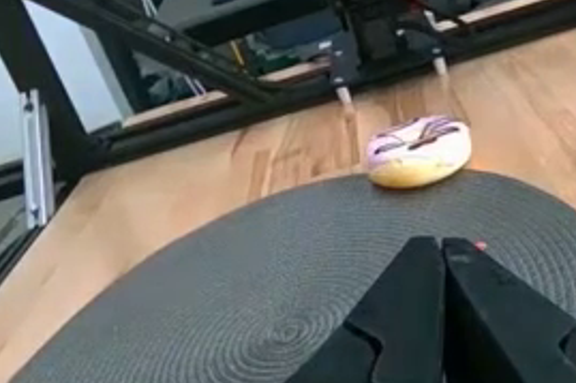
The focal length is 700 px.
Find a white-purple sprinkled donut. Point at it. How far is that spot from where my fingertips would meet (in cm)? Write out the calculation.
Where the fingertips would meet: pixel (448, 265), depth ≈ 10.9 cm
White-purple sprinkled donut: pixel (418, 152), depth ≈ 49.4 cm
Forward = object depth - fingertip depth = 49.4 - 10.9 = 38.5 cm
Right of the fingertips ≈ 1.6 cm
Down from the fingertips ≈ -1.4 cm
Straight-line distance = √(forward² + right² + down²) = √(38.5² + 1.6² + (-1.4)²) = 38.6 cm
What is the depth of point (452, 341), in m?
0.087
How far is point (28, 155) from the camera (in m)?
0.708
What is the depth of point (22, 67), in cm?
72.1
